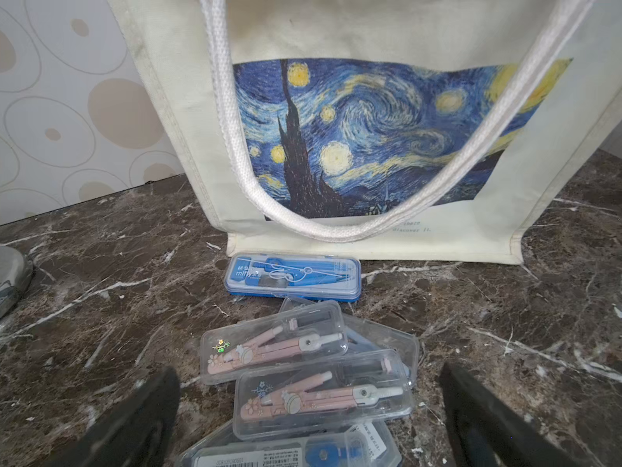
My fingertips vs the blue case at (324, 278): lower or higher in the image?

lower

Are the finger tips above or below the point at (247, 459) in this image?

above

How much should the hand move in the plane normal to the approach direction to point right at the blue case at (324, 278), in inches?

right by 0.7, down by 3.4

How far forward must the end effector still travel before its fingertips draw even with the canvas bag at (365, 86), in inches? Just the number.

6.5

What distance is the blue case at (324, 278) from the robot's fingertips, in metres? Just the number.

0.200

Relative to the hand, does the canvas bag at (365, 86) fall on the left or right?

right

